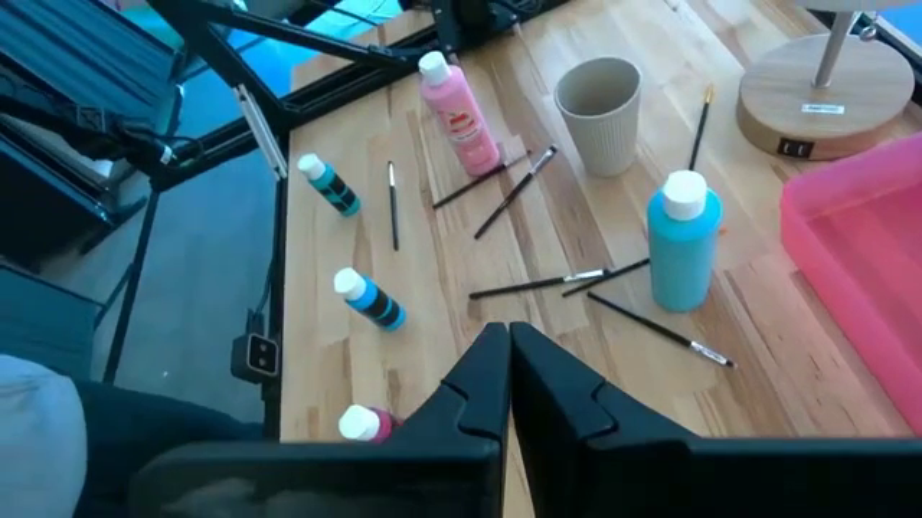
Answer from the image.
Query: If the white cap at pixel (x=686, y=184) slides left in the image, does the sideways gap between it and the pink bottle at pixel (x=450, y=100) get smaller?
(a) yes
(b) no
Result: (a) yes
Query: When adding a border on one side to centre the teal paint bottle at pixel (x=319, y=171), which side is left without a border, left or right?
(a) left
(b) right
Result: (b) right
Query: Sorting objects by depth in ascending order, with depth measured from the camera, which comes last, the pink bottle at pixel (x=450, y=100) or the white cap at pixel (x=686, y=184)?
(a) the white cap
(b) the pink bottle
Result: (b) the pink bottle
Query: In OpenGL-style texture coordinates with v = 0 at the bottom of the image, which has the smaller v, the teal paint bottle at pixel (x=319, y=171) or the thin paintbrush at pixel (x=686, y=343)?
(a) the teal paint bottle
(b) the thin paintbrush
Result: (b) the thin paintbrush
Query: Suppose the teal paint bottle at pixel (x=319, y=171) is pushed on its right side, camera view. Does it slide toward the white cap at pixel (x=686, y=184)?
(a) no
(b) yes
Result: (a) no
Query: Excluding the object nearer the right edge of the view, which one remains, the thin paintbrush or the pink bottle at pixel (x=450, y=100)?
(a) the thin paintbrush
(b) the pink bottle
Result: (b) the pink bottle
